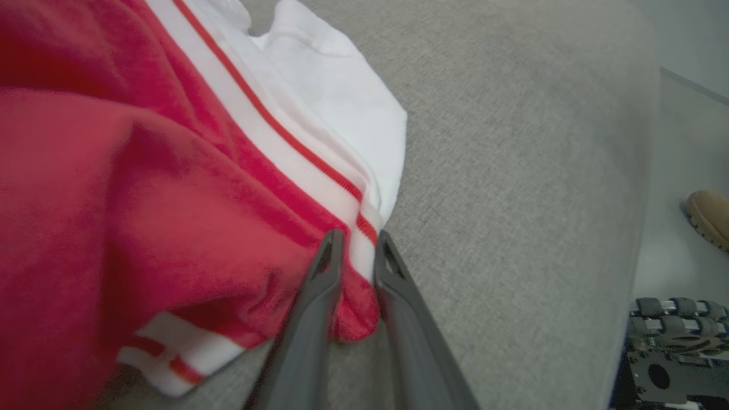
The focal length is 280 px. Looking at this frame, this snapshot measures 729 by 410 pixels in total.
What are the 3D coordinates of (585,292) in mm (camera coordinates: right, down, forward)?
(92, 39, 114)

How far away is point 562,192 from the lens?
0.451ft

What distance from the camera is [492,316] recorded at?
102 mm

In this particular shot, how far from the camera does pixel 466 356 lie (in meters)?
0.094

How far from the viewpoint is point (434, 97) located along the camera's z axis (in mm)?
154

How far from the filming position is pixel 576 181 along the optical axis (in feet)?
0.470

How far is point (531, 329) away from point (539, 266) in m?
0.026

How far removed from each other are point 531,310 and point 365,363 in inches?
2.62

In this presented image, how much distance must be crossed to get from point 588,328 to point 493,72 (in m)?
0.149

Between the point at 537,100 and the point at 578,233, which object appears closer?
the point at 578,233

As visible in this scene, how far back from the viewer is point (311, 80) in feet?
0.422

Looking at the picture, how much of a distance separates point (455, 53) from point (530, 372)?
0.569 ft

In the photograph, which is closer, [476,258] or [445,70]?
[476,258]

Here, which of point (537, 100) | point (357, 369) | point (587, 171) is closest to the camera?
point (357, 369)

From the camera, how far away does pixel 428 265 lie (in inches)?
4.19

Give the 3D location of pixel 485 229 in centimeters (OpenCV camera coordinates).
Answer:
(5.2, 1.3, 12.0)

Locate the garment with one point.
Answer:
(142,170)

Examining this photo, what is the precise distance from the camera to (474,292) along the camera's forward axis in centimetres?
10.5
